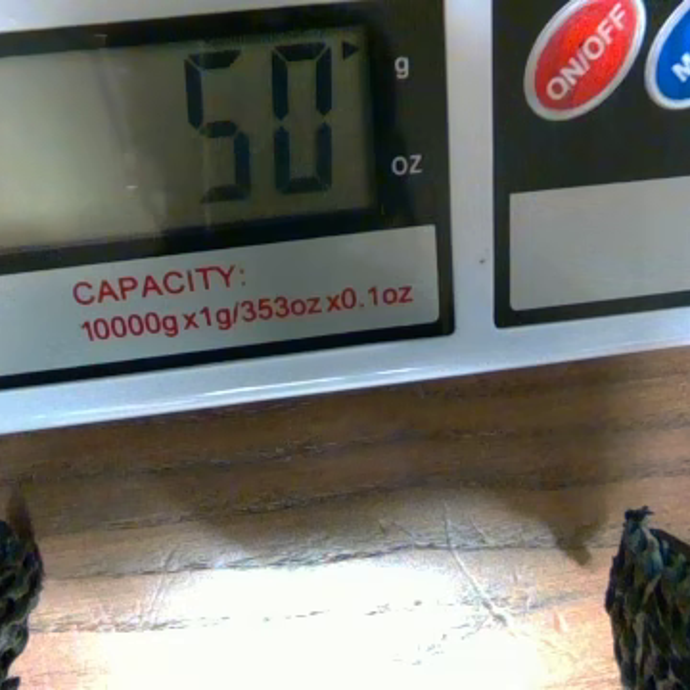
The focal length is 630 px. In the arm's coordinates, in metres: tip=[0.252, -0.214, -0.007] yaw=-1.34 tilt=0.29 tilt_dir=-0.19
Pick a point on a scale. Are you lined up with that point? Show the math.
Scale: at (158, 207)
Where the gripper would land: (315, 541)
Gap right in the picture ≈ -0.020 m
Gap up in the picture ≈ 0.053 m
Picture right, in the arm's axes = (cos(yaw), sin(yaw)) = (cos(-1.34), sin(-1.34)) = (0.229, -0.973)
Picture up, in the arm's axes = (-sin(yaw), cos(yaw)) = (0.973, 0.229)
Move = gap right * picture right + gap up * picture up = -0.020 * (0.229, -0.973) + 0.053 * (0.973, 0.229) = (0.047, 0.032) m
Target = tip + move = (0.252, -0.214) + (0.047, 0.032) = (0.299, -0.182) m
Length of the move = sqrt(0.047^2 + 0.032^2) = 0.057 m
Lined up (within 0.02 m)? 0.057 >= 0.02, so no
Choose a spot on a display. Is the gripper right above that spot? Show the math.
Display: at (77, 146)
Where the gripper would land: (315, 541)
Gap right in the picture ≈ -0.028 m
Gap up in the picture ≈ 0.059 m
Picture right, in the arm's axes = (cos(yaw), sin(yaw)) = (cos(-1.34), sin(-1.34)) = (0.229, -0.973)
Picture up, in the arm's axes = (-sin(yaw), cos(yaw)) = (0.973, 0.229)
Move = gap right * picture right + gap up * picture up = -0.028 * (0.229, -0.973) + 0.059 * (0.973, 0.229) = (0.051, 0.041) m
Target = tip + move = (0.252, -0.214) + (0.051, 0.041) = (0.303, -0.173) m
Length of the move = sqrt(0.051^2 + 0.041^2) = 0.065 m
Lined up (within 0.02 m)? 0.065 >= 0.02, so no
